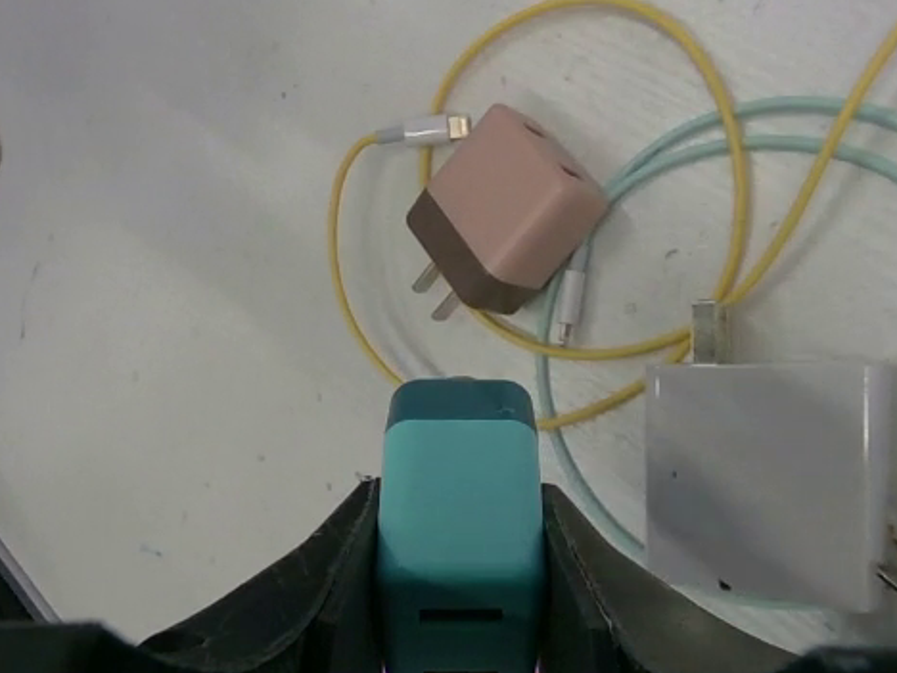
To shift a digital zoom from framing the dark teal USB charger plug to framing the white charger located at (771, 478), which horizontal direction must the view pan in the image, right or left? Right
Horizontally speaking, is the white charger located at (771, 478) between the dark teal USB charger plug and the left edge of the image? No
In a depth map coloured red for near and blue for far, would the dark teal USB charger plug be redder than the pink charger located at (503, 229)? Yes
